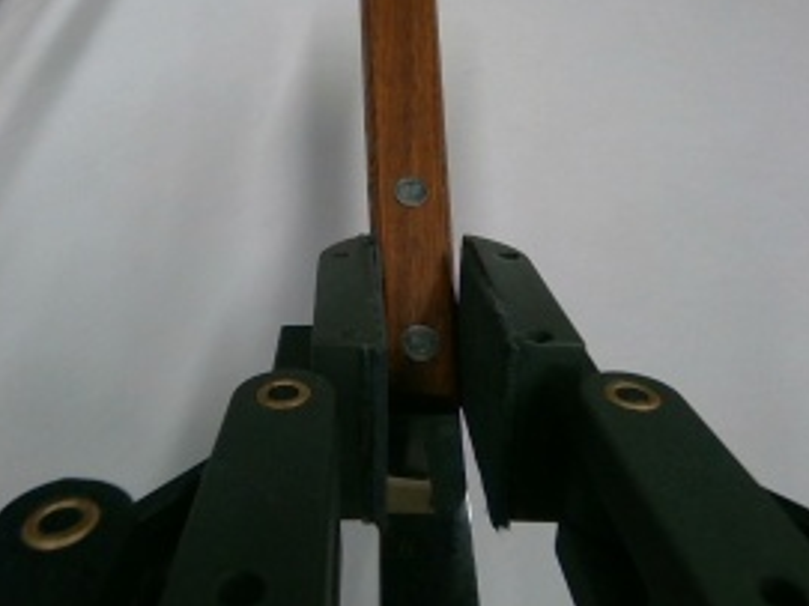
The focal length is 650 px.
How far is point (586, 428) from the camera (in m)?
0.07
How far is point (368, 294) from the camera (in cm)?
8.3
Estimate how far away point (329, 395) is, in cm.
6.7
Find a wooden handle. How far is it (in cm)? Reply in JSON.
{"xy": [410, 231], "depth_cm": 9.5}
